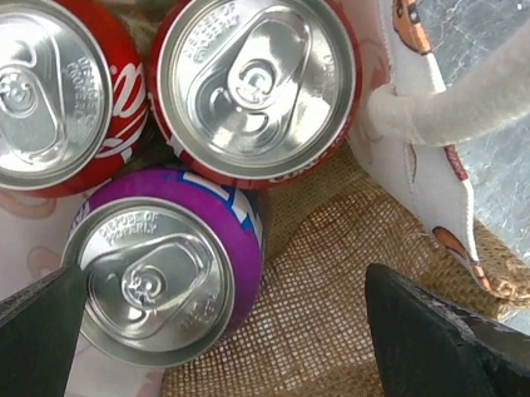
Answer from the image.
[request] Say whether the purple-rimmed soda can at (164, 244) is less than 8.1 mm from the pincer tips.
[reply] Nope
